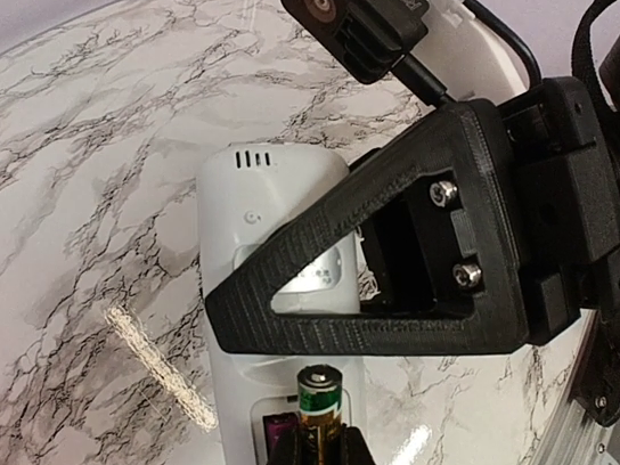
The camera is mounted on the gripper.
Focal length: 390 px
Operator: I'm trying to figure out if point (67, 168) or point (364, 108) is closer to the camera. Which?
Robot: point (67, 168)
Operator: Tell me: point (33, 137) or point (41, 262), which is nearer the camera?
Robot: point (41, 262)
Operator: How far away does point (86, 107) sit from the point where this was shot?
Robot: 0.325 meters
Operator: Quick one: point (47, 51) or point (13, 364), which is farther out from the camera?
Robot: point (47, 51)
